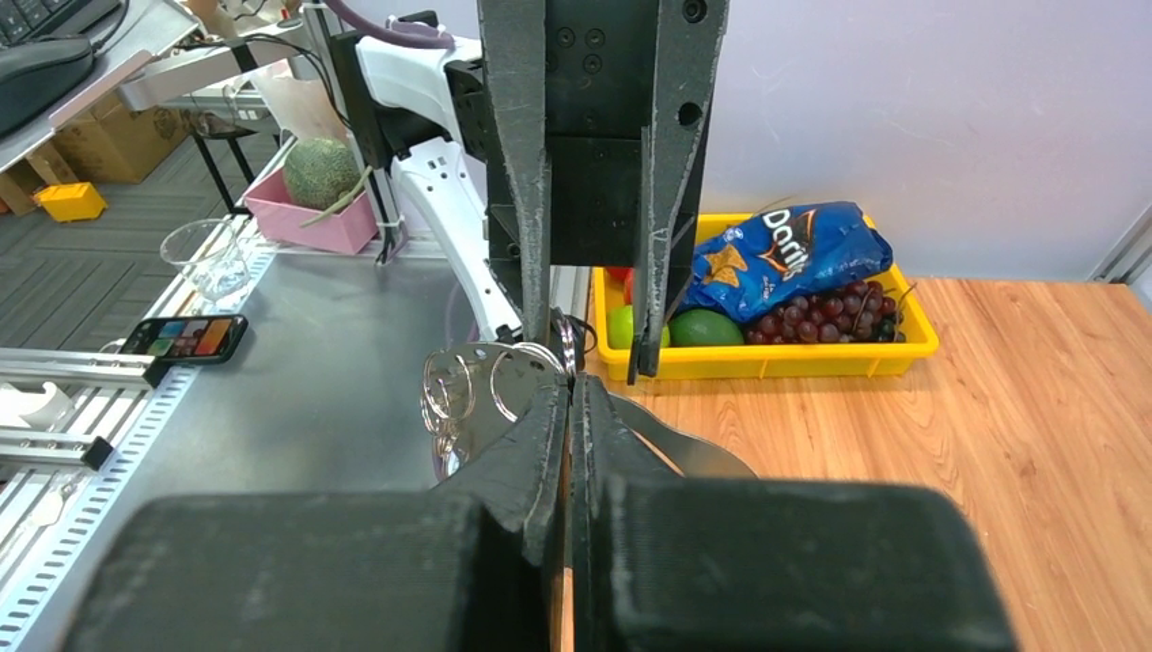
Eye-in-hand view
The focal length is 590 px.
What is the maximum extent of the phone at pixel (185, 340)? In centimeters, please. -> Around 15.1 centimeters
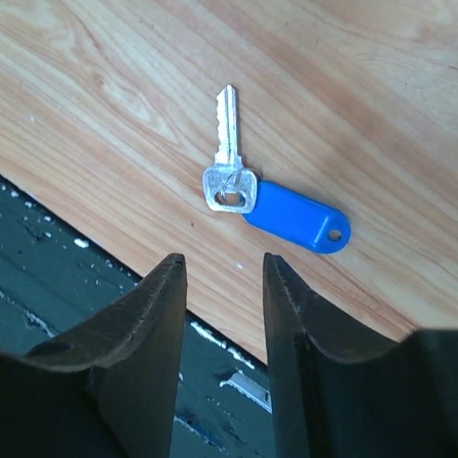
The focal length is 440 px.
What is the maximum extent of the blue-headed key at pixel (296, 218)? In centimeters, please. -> Around 4.2 centimeters
